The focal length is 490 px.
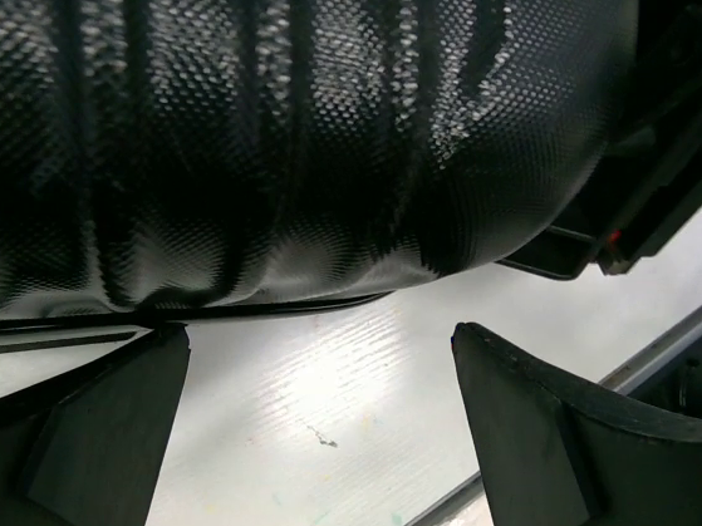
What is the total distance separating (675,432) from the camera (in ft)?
0.221

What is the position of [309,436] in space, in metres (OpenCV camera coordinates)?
(-0.024, 0.098, 0.273)

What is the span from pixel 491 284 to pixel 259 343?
0.168m

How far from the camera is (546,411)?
0.087 meters

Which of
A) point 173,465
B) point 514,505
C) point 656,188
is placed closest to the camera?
point 514,505

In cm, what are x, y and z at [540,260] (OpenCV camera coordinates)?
(7.7, -0.1, 20.4)

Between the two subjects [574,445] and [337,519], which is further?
[337,519]

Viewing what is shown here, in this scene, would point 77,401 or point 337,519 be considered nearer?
point 77,401

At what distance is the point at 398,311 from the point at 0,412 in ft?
0.808

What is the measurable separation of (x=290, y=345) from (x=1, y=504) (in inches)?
8.25

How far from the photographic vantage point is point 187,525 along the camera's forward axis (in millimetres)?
240

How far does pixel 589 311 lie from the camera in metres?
0.380

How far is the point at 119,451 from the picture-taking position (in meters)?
0.105

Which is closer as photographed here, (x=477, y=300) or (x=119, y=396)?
(x=119, y=396)

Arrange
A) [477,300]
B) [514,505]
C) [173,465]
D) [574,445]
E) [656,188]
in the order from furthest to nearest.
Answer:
[477,300] > [173,465] > [656,188] > [514,505] > [574,445]

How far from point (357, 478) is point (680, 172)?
0.221 meters

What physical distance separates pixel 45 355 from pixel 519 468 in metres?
0.220

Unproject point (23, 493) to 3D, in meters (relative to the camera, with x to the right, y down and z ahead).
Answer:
(-0.051, 0.036, 0.072)

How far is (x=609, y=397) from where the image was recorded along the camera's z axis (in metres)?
0.090

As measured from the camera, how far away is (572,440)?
0.079m

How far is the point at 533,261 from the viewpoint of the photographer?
0.205 m

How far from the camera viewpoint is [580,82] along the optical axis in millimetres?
92

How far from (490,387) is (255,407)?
0.570ft
